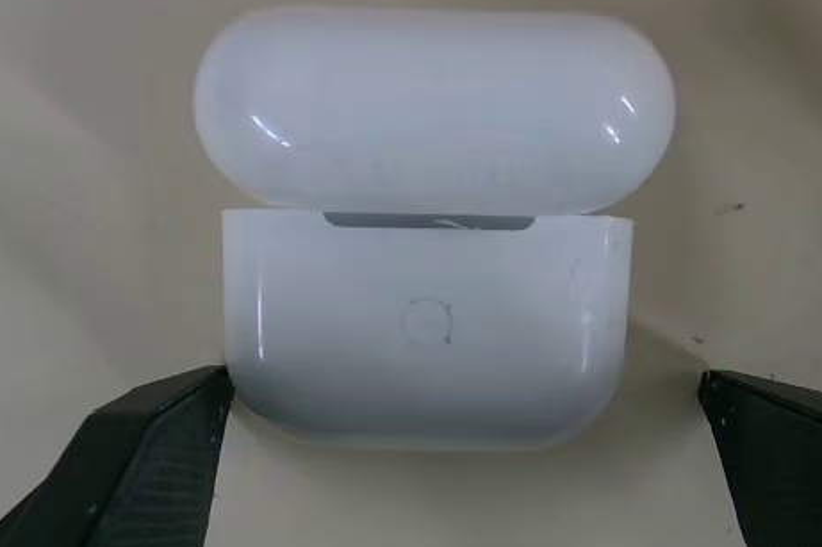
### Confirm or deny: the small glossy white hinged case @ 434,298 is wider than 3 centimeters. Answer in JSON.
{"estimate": true}

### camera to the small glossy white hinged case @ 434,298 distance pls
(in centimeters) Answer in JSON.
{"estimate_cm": 8.3}

